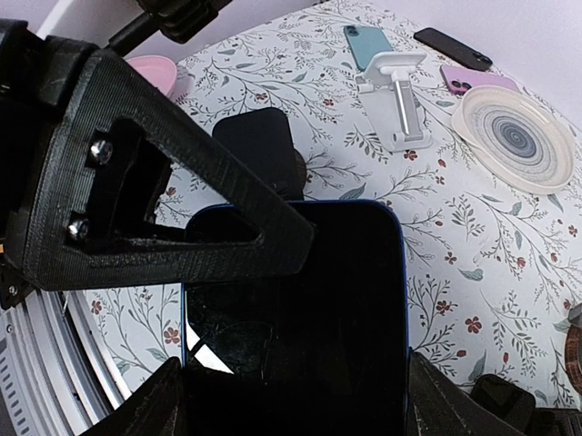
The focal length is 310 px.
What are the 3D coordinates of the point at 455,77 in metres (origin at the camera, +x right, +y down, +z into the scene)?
(0.251, -0.214, 0.401)

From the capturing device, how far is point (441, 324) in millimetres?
240

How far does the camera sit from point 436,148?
339 millimetres

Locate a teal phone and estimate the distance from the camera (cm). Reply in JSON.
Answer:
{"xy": [368, 41], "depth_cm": 45.6}

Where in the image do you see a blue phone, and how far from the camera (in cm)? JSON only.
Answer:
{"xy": [300, 300], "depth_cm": 9.0}

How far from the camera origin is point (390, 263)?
0.303 ft

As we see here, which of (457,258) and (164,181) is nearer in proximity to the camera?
(164,181)

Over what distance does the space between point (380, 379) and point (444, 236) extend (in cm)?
23.5

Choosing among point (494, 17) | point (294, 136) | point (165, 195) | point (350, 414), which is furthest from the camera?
point (494, 17)

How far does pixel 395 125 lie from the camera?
0.35 meters

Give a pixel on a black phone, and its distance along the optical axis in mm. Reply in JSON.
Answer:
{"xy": [452, 47], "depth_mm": 450}

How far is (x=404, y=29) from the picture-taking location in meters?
0.49

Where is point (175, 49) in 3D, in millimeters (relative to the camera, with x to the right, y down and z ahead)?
(-227, -324, 515)

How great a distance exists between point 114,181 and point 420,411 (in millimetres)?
112

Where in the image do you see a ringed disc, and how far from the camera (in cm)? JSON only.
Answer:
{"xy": [518, 136], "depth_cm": 33.3}

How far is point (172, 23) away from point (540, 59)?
56.4 cm

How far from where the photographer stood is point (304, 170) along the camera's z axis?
0.33 metres

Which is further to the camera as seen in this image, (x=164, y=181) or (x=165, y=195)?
(x=165, y=195)

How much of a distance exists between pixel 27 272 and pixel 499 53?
645 millimetres

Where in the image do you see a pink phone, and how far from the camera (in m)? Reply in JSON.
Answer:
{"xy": [473, 77], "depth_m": 0.401}

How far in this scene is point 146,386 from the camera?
0.234 feet

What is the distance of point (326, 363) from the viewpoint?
0.278 feet

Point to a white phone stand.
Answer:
(396, 100)
